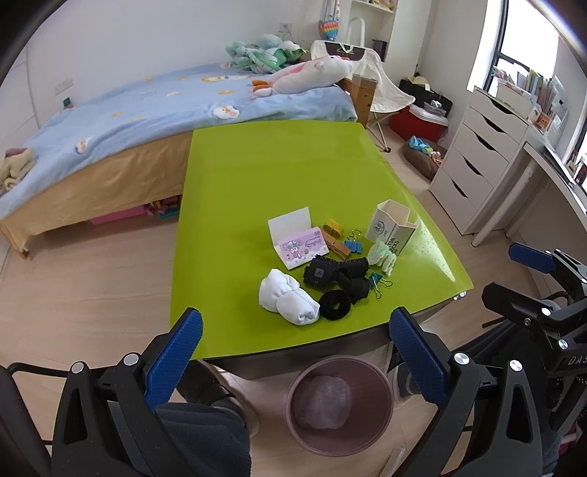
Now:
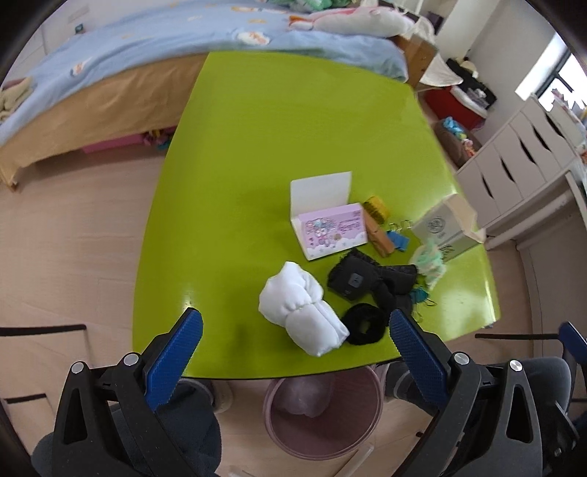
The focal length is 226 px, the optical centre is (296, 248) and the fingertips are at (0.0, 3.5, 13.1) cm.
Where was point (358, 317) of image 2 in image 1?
[328, 298]
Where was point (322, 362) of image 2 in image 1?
[309, 335]
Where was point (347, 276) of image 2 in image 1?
[313, 271]
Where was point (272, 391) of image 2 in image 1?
[288, 394]
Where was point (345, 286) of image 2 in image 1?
[313, 278]
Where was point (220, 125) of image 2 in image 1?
[214, 191]
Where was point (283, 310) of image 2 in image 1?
[273, 296]
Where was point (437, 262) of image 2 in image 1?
[386, 253]
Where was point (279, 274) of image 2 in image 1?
[268, 276]
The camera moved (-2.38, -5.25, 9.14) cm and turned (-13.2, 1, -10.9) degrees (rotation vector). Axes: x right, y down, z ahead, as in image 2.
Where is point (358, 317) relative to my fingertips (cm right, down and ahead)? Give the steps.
Same point in image 1: (328, 298)
Lens distortion: small
With the camera's turn undone = (328, 298) rotated by (13.2, -1, 10.9) degrees = (318, 250)
Disparity in y = 250 − 317 = -67 px
Pixels from centre = 250 − 248 = 2 px
Depth = (focal length × move down − pixels from centre × move ahead) ÷ disparity = (226 × (-5.25) − 2 × 9.14) ÷ (-67) = (-1186.5 − 18.28) ÷ (-67) = -1204.78 ÷ (-67) = 18.0 cm
Right of the camera ≈ 5.3 cm
Down from the camera ≈ 5.8 cm
Offset = (right, down, depth) − fingertips = (5.3, 5.8, 18.0) − (0.0, 3.5, 13.1) = (5.3, 2.3, 4.9) cm
Between the fingers? no
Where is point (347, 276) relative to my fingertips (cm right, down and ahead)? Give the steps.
Same point in image 1: (313, 271)
Lens distortion: small
With the camera's turn undone = (313, 271) rotated by (13.2, -1, 10.9) degrees = (309, 221)
Disparity in y = 221 − 276 = -55 px
Pixels from centre = 221 − 248 = -27 px
Depth = (focal length × move down − pixels from centre × move ahead) ÷ disparity = (226 × (-5.25) − (-27) × 9.14) ÷ (-55) = (-1186.5 − (-246.78)) ÷ (-55) = -939.72 ÷ (-55) = 17.1 cm
Right of the camera ≈ 4.0 cm
Down from the camera ≈ 2.2 cm
Offset = (right, down, depth) − fingertips = (4.0, 2.2, 17.1) − (0.0, 3.5, 13.1) = (4.0, -1.3, 4.0) cm
Between the fingers? no
